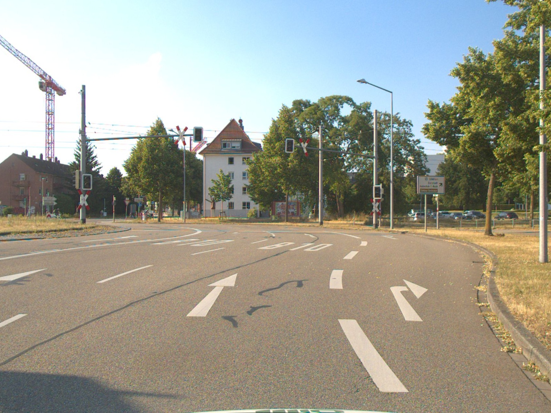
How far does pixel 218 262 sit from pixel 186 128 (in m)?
24.0

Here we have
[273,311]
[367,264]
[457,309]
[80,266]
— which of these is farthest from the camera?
[367,264]

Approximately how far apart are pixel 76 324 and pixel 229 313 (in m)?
2.10

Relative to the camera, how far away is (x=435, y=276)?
12462 mm

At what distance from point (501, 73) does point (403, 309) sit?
43.0ft

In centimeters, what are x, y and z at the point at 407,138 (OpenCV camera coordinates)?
(1723, -845, 7254)

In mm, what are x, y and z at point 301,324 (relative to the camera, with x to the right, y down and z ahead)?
(342, 1481, 7315)

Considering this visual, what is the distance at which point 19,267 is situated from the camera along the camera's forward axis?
12969mm

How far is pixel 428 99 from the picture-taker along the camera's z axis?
2987 cm

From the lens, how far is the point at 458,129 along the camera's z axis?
99.1ft

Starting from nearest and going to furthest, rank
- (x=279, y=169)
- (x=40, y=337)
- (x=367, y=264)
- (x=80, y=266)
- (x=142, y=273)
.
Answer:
(x=40, y=337) → (x=142, y=273) → (x=80, y=266) → (x=367, y=264) → (x=279, y=169)

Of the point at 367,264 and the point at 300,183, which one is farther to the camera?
the point at 300,183

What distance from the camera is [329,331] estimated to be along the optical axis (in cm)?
696

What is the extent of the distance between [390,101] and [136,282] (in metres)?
32.8

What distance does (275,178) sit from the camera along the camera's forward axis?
58.9 m

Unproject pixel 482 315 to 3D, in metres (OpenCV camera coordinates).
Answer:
(3.06, 1.53, 8.26)

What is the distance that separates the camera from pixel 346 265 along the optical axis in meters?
14.4

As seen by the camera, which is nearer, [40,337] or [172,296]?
[40,337]

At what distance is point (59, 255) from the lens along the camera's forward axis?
16.1 metres

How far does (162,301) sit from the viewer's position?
29.2ft

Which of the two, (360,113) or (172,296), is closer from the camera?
(172,296)

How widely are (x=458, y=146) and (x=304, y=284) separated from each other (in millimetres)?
21386

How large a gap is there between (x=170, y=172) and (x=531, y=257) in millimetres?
54343
